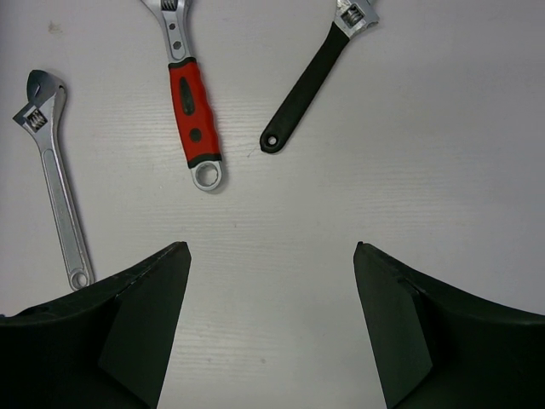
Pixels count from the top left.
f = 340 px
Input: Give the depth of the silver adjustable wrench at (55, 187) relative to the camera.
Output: It's roughly 0.357 m from the lens.
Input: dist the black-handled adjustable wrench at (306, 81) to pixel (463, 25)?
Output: About 0.144 m.
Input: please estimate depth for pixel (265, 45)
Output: Its depth is about 0.324 m.
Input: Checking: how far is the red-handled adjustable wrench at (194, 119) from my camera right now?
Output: Close to 0.319 m.
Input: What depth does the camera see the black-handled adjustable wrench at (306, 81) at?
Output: The black-handled adjustable wrench at (306, 81) sits about 0.310 m away.
